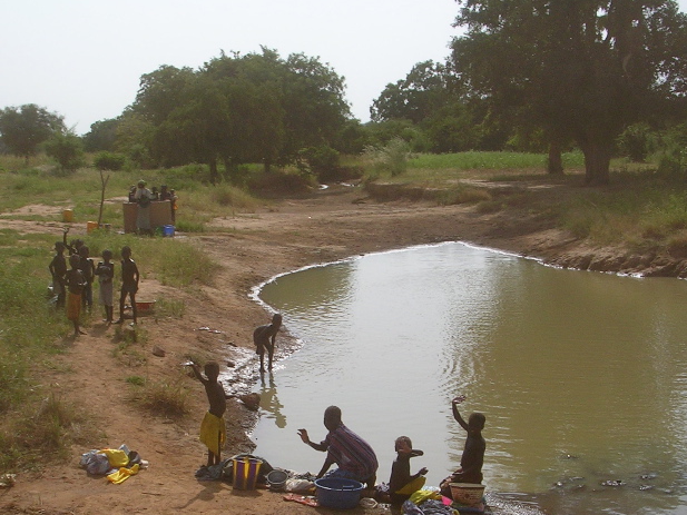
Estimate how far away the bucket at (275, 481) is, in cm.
816.4
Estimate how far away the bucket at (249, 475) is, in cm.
797.7
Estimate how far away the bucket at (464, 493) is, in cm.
773.4
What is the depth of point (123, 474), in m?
7.793
